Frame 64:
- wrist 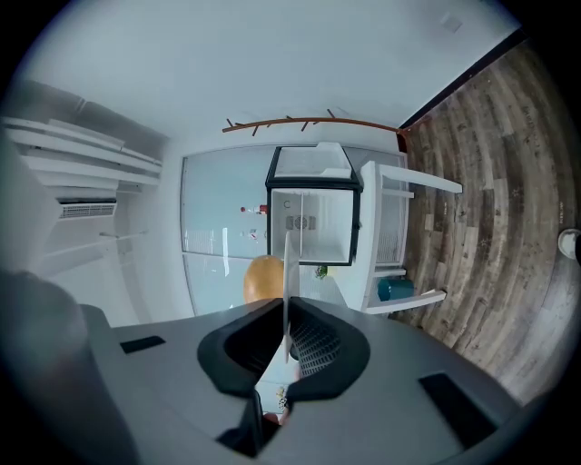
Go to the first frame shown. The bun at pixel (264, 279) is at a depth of 13.4 centimeters.
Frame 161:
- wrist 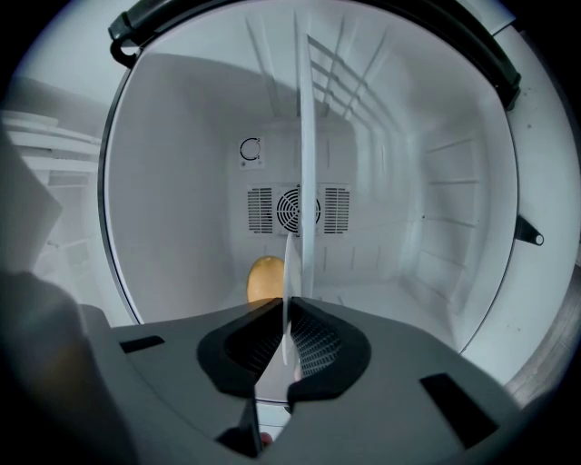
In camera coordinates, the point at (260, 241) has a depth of 27.1 centimeters.
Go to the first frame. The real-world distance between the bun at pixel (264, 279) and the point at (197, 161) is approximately 159.9 centimeters.
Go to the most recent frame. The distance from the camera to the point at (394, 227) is 24.3 centimeters.
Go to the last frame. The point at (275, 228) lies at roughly 26.4 centimeters from the camera.
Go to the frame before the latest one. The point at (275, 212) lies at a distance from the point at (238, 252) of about 73.3 centimeters.
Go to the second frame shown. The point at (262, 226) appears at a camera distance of 26.5 centimeters.
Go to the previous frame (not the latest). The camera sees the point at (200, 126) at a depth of 107.1 centimeters.
